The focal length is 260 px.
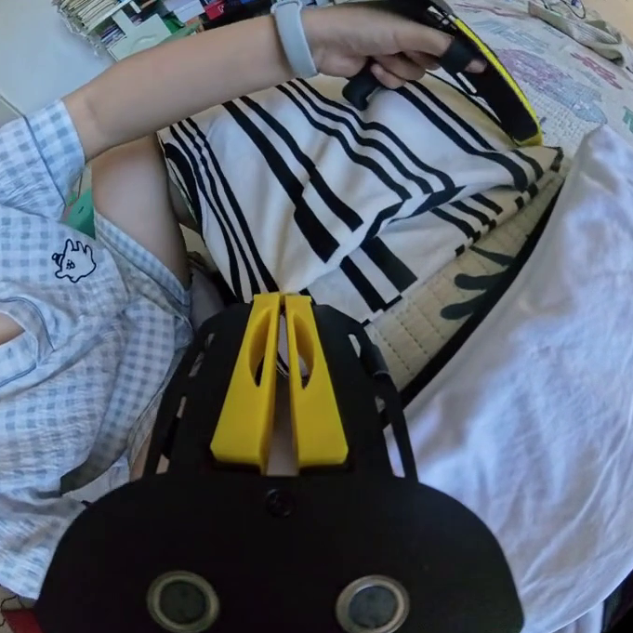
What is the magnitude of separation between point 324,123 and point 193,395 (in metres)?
0.246

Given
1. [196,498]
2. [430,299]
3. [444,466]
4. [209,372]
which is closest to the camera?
[196,498]

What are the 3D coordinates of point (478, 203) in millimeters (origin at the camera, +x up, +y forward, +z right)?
(84, 171, 127)

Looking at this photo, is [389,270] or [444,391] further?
[389,270]

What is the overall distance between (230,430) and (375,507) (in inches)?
1.60

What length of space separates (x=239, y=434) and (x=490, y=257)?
0.185 m

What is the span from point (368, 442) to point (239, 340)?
5.4 cm

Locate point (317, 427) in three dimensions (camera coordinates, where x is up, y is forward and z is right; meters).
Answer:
(-0.030, 0.067, 0.001)

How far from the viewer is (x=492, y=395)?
0.340 feet

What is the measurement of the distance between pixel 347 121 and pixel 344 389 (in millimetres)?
232

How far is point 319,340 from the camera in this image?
0.092 metres

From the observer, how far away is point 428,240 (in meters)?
0.171

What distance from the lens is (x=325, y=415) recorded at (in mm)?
70

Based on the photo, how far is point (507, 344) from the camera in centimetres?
10.4

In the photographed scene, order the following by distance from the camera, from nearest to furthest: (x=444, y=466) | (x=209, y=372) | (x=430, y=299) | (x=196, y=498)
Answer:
(x=196, y=498) → (x=209, y=372) → (x=444, y=466) → (x=430, y=299)

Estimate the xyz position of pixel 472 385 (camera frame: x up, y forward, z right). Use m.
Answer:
(-0.032, 0.110, 0.073)

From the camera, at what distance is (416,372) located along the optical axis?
14.9 cm

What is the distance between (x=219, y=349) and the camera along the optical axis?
84 millimetres

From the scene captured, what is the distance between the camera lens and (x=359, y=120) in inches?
7.73

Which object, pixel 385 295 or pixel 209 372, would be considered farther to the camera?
pixel 385 295

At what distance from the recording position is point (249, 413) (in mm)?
68

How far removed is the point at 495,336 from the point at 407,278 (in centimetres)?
7.1
